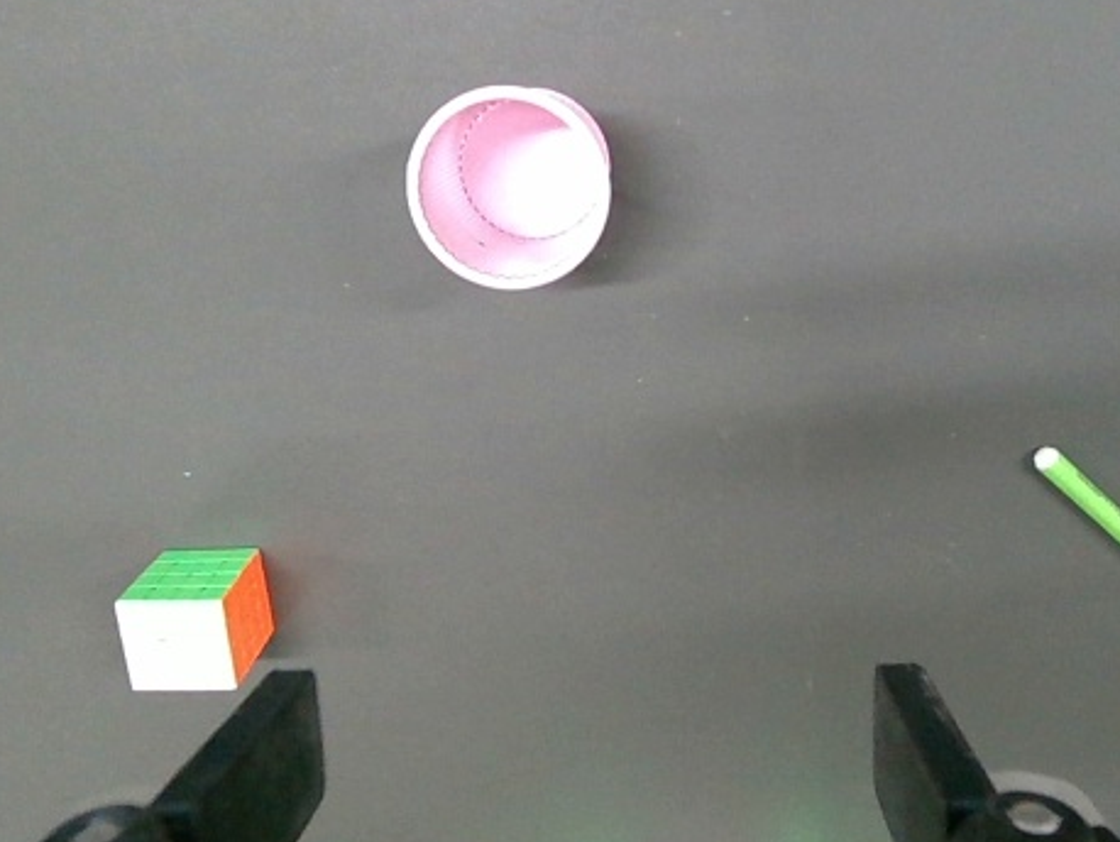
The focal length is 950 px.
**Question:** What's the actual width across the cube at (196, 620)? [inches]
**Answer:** around 3.5 in

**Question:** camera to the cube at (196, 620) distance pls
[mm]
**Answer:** around 533 mm

